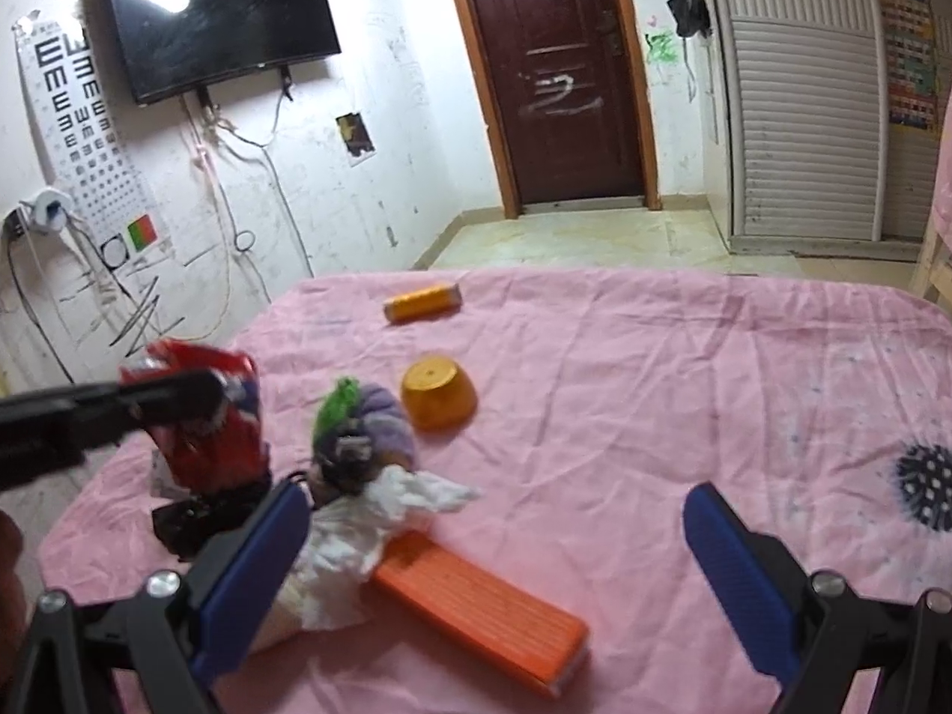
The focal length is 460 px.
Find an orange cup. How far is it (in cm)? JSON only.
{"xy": [437, 391], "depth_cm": 23.2}
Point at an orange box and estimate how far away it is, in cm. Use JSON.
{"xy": [479, 610], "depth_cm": 13.1}
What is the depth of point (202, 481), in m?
0.151
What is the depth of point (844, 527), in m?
0.135
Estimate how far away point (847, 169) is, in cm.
139.2
